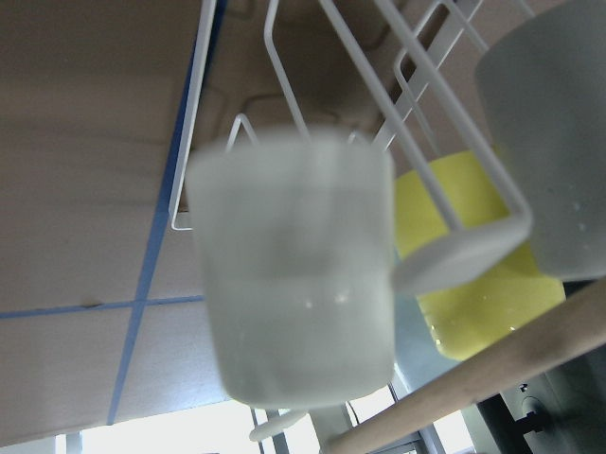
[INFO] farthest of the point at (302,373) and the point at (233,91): The point at (233,91)
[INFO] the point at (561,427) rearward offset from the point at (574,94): 47.7 centimetres
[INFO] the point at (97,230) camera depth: 29.0 centimetres
